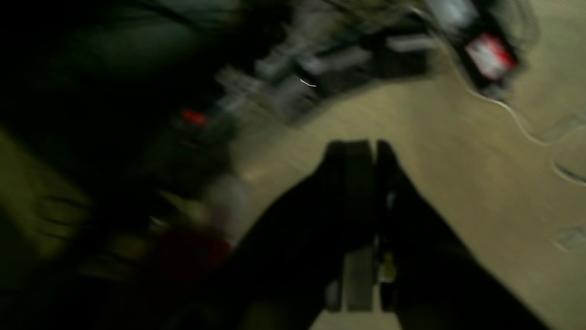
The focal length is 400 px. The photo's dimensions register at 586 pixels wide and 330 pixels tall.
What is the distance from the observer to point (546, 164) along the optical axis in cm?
22.8

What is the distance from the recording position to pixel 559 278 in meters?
0.26

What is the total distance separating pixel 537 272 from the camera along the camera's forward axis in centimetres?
26.1

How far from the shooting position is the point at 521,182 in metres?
0.23

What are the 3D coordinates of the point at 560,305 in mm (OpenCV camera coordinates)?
(204, 107, 271)

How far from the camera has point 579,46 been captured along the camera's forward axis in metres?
0.20

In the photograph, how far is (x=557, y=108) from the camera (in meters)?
0.21

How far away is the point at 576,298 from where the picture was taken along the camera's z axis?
0.27m

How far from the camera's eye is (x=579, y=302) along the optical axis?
0.878 feet

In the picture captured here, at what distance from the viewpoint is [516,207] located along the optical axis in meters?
0.24
